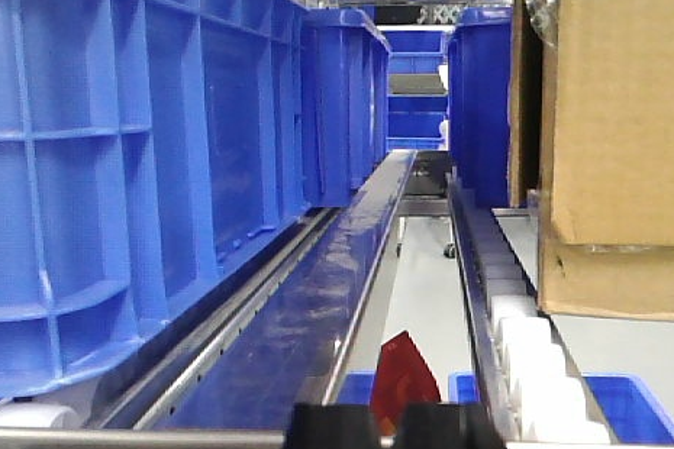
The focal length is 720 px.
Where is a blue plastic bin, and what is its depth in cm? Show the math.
Location: (345, 83)
Endpoints: (342, 205), (345, 11)
Span in the image = √((345 − 342)² + (205 − 11)²) = 194 px
Real span ≈ 16.4 cm
Distance from the camera = focal length × real span / span in the image = 720 × 16.4 / 194 = 60.9 cm
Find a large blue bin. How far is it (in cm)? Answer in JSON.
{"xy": [113, 96], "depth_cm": 25.8}
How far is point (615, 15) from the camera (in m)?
0.281
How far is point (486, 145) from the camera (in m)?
0.623
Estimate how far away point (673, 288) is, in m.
0.304
